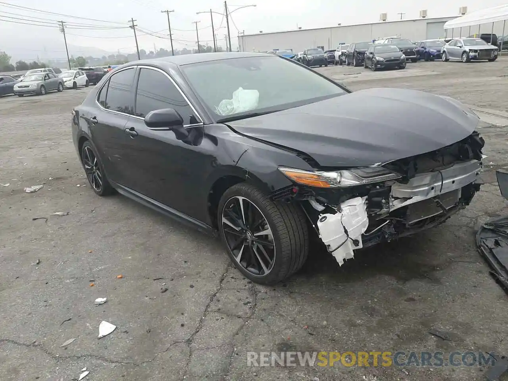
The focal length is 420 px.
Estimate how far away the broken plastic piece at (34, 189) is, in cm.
631.6
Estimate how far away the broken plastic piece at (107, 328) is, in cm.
289.5
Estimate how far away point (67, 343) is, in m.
2.783
